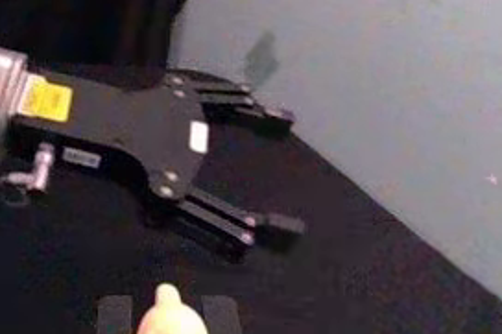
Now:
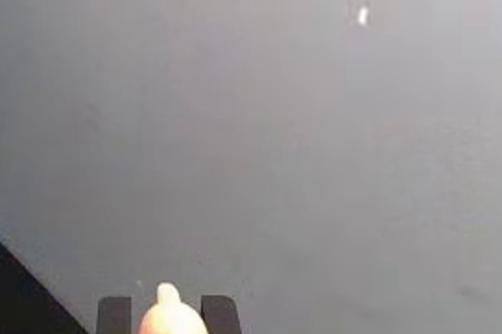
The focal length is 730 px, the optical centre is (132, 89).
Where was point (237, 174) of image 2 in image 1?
out of view
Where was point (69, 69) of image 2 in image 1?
out of view
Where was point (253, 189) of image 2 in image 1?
out of view
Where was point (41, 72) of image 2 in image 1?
out of view
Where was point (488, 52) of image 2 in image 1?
out of view
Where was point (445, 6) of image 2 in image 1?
out of view
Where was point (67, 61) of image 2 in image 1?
out of view
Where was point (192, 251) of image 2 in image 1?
out of view
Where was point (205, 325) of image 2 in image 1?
on the gripper
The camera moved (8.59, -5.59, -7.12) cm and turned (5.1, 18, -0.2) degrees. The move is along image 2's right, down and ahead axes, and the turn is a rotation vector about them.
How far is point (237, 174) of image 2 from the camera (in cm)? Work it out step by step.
In image 1: out of view, so can't triangulate
Depth ≈ 57.8 cm
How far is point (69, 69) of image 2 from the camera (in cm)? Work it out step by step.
In image 1: out of view, so can't triangulate
Depth ≈ 76.5 cm
